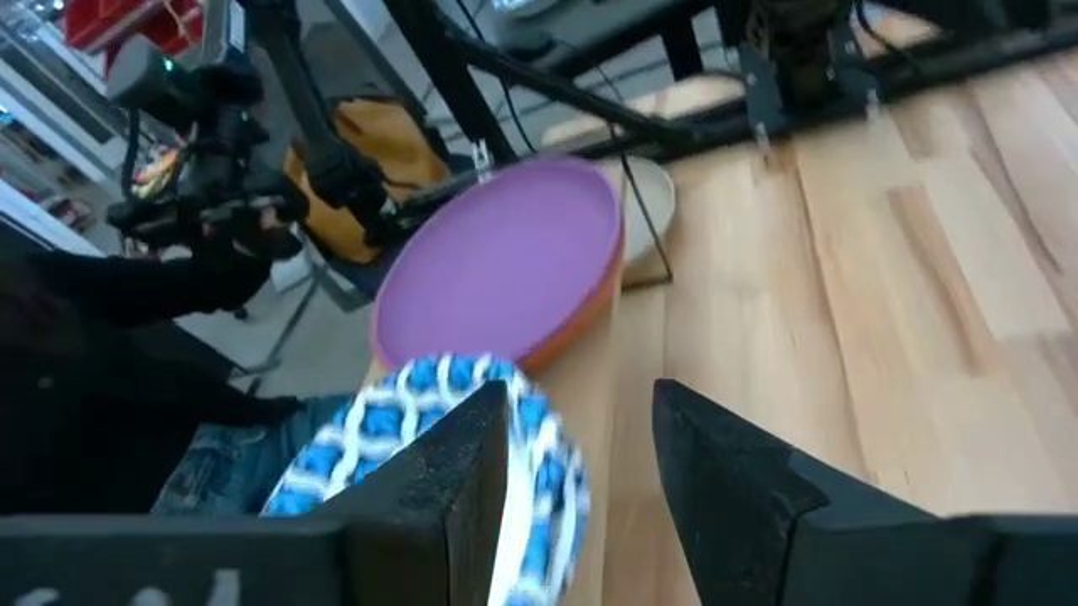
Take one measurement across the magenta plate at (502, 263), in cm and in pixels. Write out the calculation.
True size ≈ 18.9 cm
Opposite edges: (388, 365), (606, 180)
Size in the image = √((606 - 388)² + (365 - 180)²) = 286 px
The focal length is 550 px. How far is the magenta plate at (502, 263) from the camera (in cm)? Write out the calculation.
Depth = focal length × true size / size in the image = 550 × 18.9 / 286 = 36.3 cm
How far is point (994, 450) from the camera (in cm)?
33.1
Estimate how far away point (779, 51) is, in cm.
55.5
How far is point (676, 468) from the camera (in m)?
0.092
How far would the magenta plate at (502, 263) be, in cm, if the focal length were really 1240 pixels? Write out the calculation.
Depth = focal length × true size / size in the image = 1240 × 18.9 / 286 = 81.9 cm
